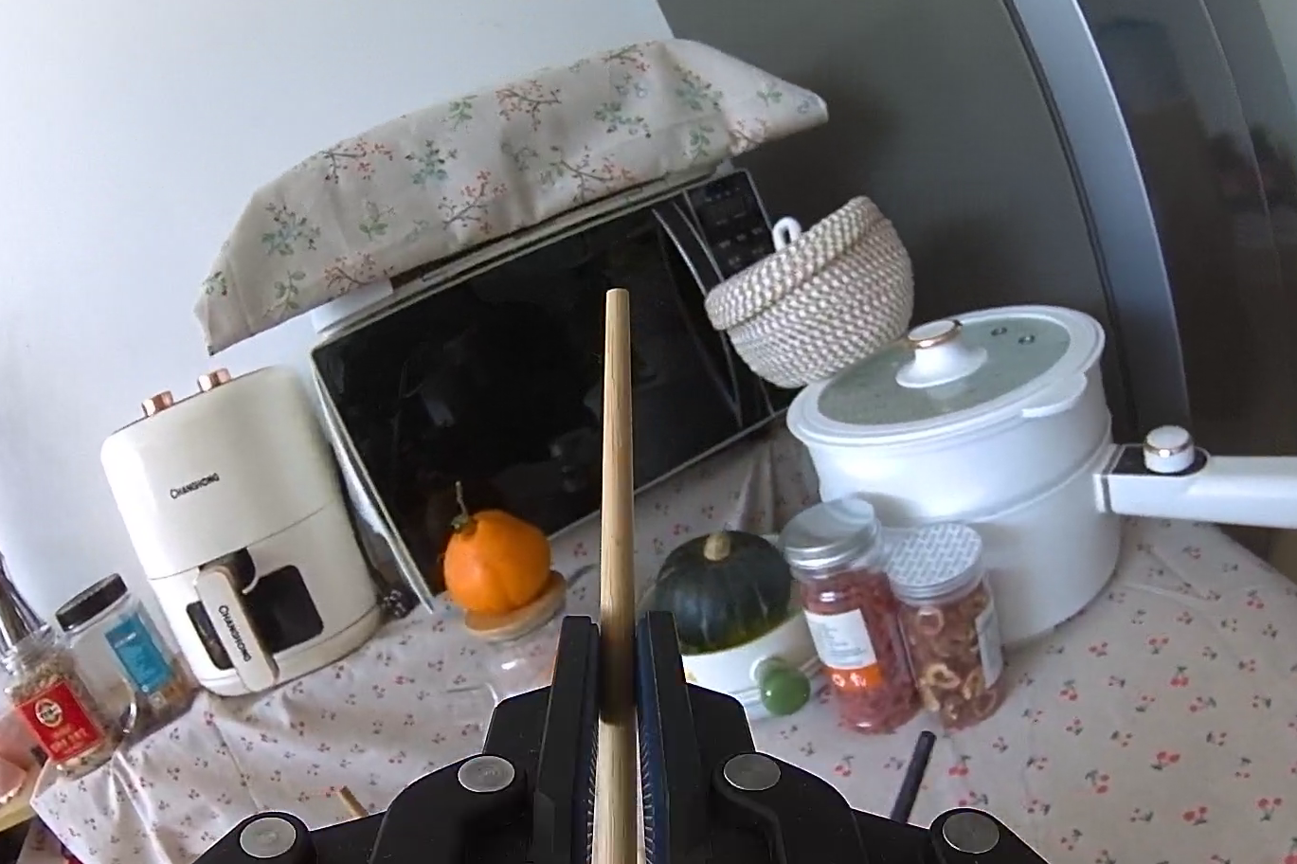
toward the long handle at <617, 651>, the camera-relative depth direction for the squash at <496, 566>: closer
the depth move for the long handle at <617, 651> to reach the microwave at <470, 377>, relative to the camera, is farther
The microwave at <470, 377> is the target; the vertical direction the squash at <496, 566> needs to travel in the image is up.
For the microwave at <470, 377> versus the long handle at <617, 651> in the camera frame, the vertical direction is up.
